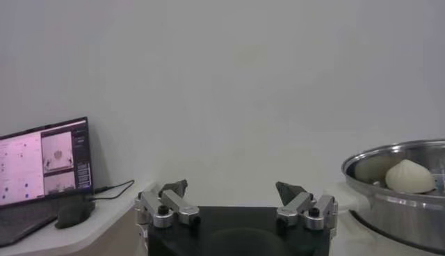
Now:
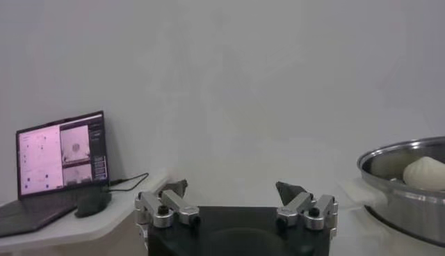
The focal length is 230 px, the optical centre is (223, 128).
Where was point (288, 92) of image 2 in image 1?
[274, 97]
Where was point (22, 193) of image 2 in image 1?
[0, 203]
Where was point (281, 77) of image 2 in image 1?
[267, 83]
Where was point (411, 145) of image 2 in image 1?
[392, 148]
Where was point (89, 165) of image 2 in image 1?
[72, 173]
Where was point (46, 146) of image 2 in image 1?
[26, 154]
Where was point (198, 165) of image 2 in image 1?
[185, 172]
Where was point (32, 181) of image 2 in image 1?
[10, 191]
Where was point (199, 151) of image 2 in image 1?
[187, 157]
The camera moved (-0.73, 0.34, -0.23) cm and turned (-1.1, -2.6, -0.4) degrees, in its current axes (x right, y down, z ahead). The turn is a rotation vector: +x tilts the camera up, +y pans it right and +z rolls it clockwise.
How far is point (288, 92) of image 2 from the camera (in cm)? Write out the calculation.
Same point in image 1: (274, 97)
Lens distortion: small
With the camera's turn undone = (274, 97) rotated by (1.1, 2.6, 0.4) degrees = (285, 93)
Shift in x = 285 − 288 = -3 px, too small to triangulate
Depth ≈ 68.6 cm
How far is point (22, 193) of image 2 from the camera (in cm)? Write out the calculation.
Same point in image 1: (0, 203)
Lens distortion: small
With the camera's turn undone = (0, 203) rotated by (1.1, 2.6, 0.4) degrees = (20, 194)
Shift in x = 20 − 22 = -2 px, too small to triangulate
Depth ≈ 81.5 cm
